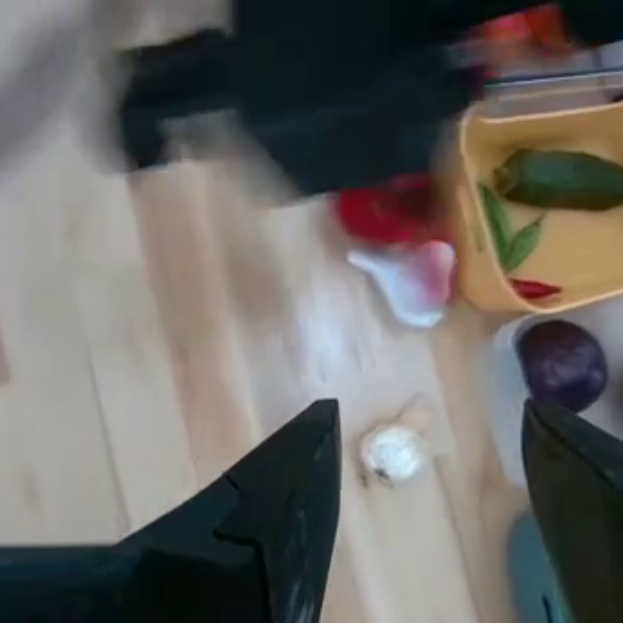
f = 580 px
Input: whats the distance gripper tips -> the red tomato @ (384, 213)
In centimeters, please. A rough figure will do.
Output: 27
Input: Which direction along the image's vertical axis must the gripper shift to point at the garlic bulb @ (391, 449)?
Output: down
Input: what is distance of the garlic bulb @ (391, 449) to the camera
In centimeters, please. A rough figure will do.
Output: 37
